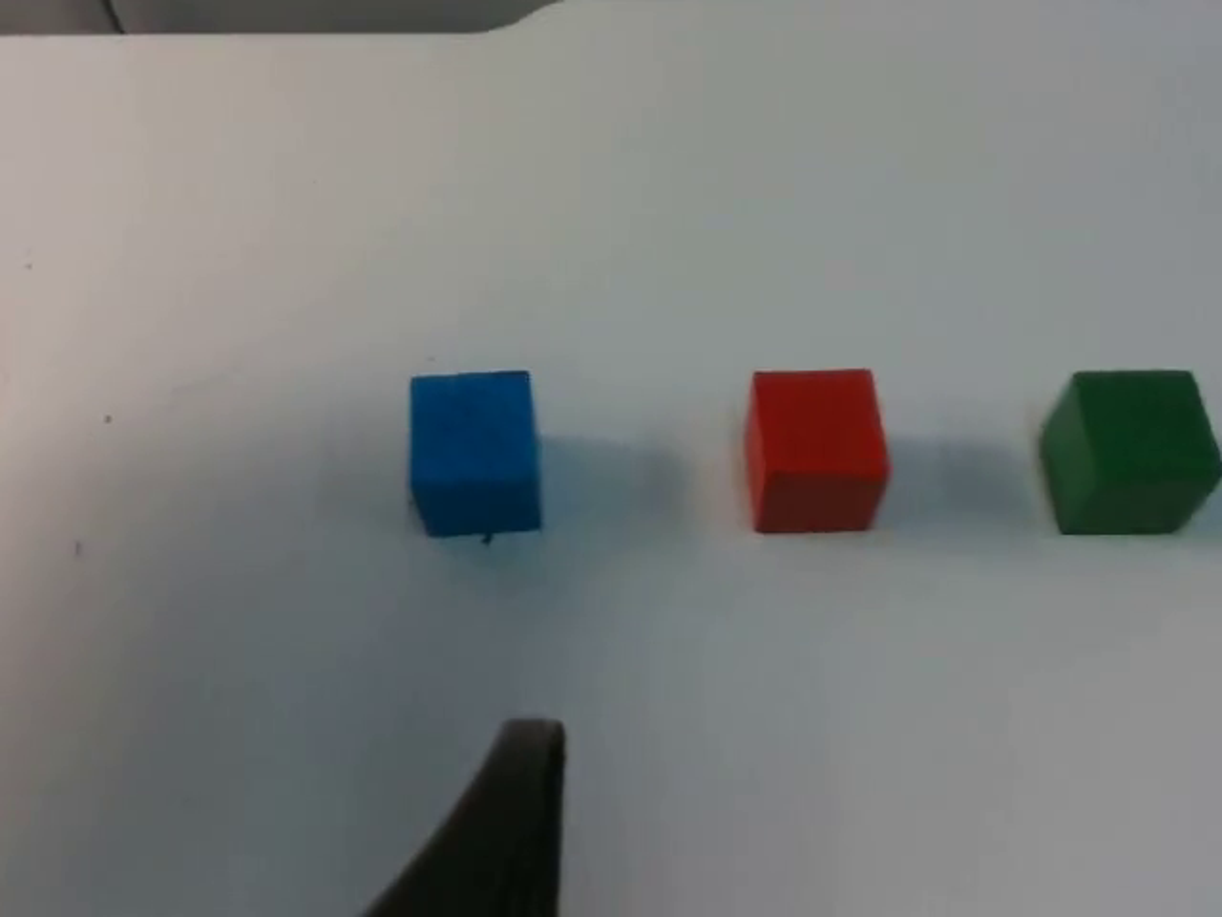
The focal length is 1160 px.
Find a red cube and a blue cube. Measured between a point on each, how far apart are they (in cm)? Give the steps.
Red cube: pixel (820, 449), depth: about 45.0 cm
Blue cube: pixel (474, 453), depth: about 45.2 cm
Gap in the image plane: about 13.4 cm
Depth gap = 45.2 - 45.0 = 0.2 cm
Straight-line distance = sqrt(gap in the image plane^2 + depth gap^2) = sqrt(13.4^2 + 0.2^2) = 13.4 cm
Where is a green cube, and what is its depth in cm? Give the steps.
Position in the image: (1127, 449)
Edge pixels: (1130, 371), (1130, 533)
Apparent size = 533 - 371 = 162 px
Physical size: about 6.6 cm
Depth = focal length * physical size / apparent size = 1160 * 6.6 / 162 = 47.3 cm
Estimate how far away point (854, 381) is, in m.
0.47
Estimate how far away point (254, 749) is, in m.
0.45
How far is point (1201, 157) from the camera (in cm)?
59.6
